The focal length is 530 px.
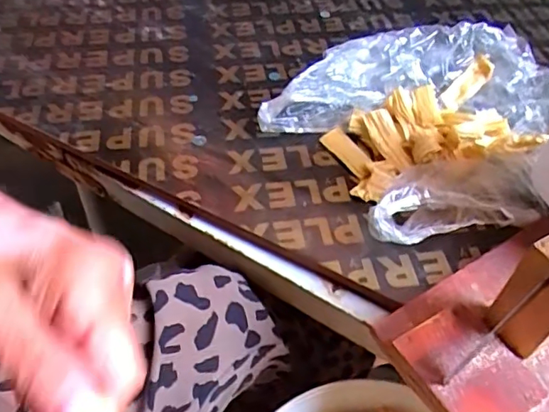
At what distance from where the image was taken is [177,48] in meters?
0.62

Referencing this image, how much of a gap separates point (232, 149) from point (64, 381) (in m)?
0.36

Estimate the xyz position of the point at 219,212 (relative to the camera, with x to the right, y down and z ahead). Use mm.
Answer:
(-49, 5, 468)

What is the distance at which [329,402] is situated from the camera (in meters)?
0.52

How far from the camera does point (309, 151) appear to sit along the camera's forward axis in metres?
0.52

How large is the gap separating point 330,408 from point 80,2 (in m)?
0.57

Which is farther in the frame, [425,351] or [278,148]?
[278,148]

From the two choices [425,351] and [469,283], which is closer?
[425,351]

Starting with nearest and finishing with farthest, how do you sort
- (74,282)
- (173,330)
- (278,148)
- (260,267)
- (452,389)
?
(74,282), (452,389), (173,330), (260,267), (278,148)

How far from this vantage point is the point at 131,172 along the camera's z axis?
0.49 meters

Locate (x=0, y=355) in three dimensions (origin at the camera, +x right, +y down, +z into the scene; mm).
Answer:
(-92, 50, 180)

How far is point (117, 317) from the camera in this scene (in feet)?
0.62

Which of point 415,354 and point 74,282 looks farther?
point 415,354

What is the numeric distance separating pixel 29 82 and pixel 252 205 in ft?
0.98

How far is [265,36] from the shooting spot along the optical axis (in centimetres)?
65.2

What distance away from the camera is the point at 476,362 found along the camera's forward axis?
1.170 feet

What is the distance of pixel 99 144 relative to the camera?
0.52 m

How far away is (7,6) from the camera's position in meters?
0.68

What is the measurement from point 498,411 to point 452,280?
0.10m

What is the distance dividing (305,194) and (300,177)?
0.02 metres

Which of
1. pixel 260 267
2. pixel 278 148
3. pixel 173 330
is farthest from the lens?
pixel 278 148

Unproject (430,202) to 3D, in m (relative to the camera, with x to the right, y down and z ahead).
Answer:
(0.125, -0.003, 0.429)

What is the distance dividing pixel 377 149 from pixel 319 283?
0.16 meters
